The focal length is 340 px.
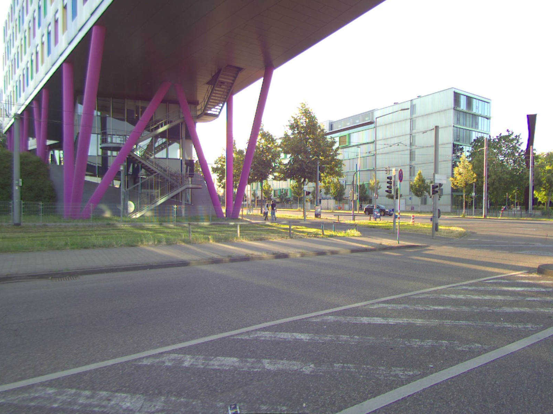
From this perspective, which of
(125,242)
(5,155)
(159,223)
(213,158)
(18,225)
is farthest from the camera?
(213,158)

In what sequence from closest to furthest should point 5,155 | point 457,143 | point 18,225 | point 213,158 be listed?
point 18,225 → point 5,155 → point 213,158 → point 457,143

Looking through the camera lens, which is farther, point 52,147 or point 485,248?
point 52,147

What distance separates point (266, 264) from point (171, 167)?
97.9ft

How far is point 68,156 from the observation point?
26.4 metres

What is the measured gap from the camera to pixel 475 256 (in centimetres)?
1076

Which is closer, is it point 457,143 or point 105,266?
point 105,266

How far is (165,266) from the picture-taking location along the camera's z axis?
335 inches

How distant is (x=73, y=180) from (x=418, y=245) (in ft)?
75.8

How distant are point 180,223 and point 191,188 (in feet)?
53.2

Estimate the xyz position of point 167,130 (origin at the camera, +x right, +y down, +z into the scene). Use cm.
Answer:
(-1146, -768, 3569)

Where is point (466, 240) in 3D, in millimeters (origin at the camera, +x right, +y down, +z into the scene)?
(8997, 1516, 16228)

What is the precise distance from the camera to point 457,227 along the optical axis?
21546 mm

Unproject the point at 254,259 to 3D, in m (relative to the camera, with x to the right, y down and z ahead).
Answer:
(-0.63, 1.46, 9.78)

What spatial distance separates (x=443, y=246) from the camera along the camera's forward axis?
1342 centimetres

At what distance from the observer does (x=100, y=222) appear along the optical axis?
2127 centimetres

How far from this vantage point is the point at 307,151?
3866cm

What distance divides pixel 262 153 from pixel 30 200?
29658mm

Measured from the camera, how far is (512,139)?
238 ft

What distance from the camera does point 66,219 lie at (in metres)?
22.0

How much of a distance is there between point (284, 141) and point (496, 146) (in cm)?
4979

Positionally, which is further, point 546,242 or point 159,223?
point 159,223

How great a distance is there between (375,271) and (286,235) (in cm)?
772
